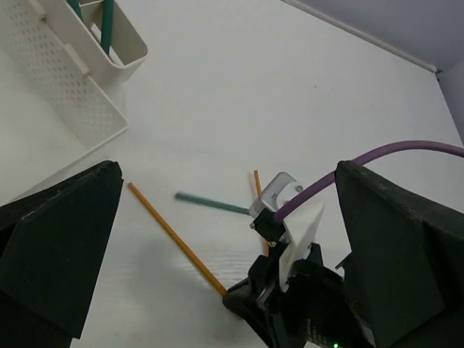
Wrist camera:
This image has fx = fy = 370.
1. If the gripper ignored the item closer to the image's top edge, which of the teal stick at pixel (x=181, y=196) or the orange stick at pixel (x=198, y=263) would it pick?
the orange stick
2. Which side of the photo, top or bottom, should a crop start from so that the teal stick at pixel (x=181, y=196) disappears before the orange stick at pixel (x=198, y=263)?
top
